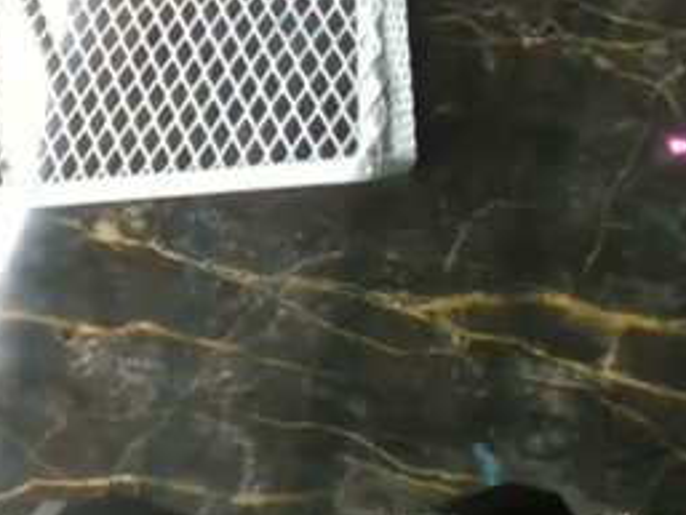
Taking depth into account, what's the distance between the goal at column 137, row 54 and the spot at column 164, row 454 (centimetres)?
10.0

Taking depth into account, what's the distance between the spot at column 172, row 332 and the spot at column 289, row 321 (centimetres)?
3.0

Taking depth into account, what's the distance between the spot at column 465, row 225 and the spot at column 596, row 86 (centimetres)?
4.4

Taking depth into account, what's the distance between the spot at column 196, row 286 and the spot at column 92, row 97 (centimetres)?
5.4

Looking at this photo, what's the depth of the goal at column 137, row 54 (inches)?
11.5

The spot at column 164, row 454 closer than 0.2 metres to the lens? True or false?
False.

